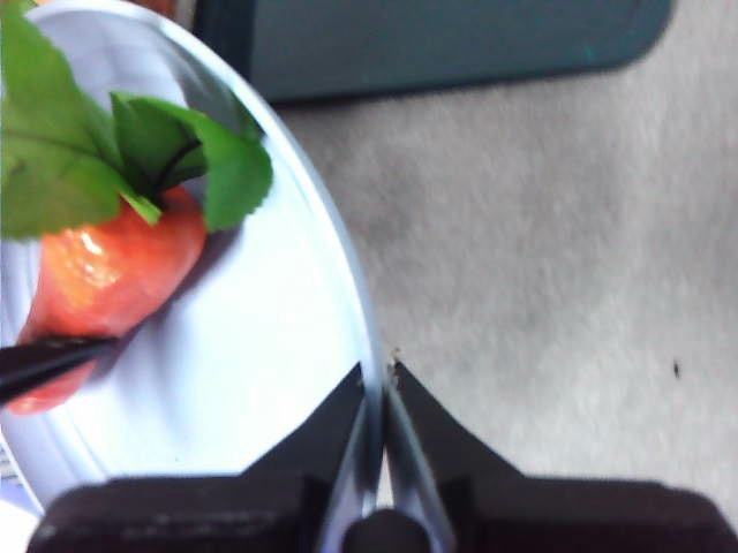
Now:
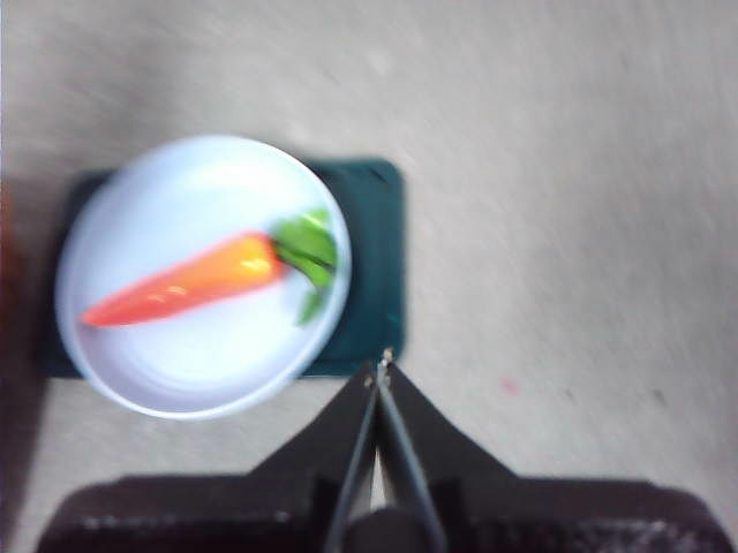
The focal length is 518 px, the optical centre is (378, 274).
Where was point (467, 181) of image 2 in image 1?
out of view
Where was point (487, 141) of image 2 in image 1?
out of view
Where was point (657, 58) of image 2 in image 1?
out of view
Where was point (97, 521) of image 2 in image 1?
on the gripper
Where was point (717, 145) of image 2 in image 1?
out of view
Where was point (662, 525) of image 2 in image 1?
on the gripper
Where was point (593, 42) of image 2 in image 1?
out of view
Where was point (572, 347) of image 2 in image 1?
out of view
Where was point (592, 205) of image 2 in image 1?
out of view
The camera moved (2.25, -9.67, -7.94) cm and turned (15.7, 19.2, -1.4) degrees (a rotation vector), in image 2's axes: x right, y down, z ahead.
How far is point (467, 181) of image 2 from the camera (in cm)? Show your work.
In image 1: out of view, so can't triangulate
Depth ≈ 38.5 cm
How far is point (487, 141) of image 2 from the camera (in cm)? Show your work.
In image 1: out of view, so can't triangulate
Depth ≈ 39.5 cm
